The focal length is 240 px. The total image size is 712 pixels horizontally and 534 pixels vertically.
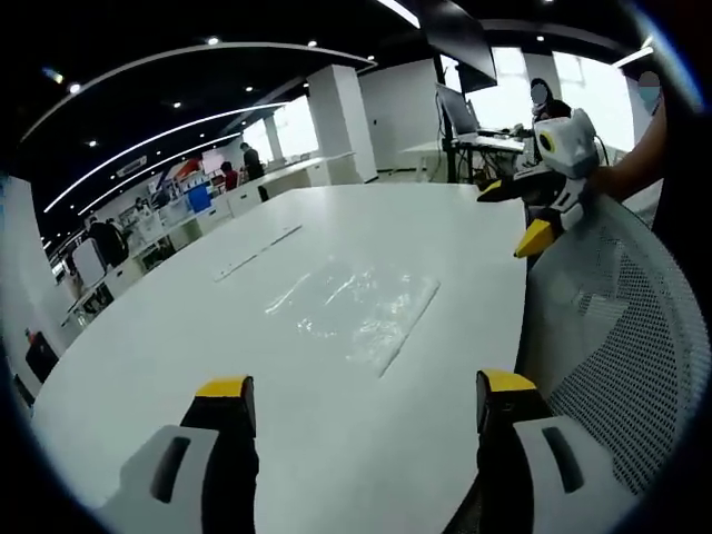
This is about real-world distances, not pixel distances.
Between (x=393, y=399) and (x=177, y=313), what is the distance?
0.492 meters

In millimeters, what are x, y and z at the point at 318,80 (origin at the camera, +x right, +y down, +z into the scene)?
(-849, -3648, 3482)

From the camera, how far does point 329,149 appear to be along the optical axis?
421.2 centimetres

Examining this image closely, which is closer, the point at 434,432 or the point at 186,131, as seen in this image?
the point at 434,432

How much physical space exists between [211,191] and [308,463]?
4994mm

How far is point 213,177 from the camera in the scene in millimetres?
4105

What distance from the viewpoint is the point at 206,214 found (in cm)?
194.0

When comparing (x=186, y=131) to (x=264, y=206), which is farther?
(x=186, y=131)

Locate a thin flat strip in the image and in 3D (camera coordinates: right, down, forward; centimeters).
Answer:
[250, 256], at (-28.9, -2.8, 56.5)

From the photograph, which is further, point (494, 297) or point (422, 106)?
point (422, 106)

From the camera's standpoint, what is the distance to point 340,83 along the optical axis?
11.164 ft

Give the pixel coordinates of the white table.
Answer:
[167,367]

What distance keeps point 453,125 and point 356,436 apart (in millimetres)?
964

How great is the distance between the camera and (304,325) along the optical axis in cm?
31.6

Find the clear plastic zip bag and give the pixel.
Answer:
(356, 312)

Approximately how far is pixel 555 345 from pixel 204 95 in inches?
208.59

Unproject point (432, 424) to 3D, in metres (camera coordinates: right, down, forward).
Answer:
(0.062, 0.139, 0.169)

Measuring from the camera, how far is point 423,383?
0.208 m

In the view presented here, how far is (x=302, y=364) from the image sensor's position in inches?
10.14

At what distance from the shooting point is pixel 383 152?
4.728 m
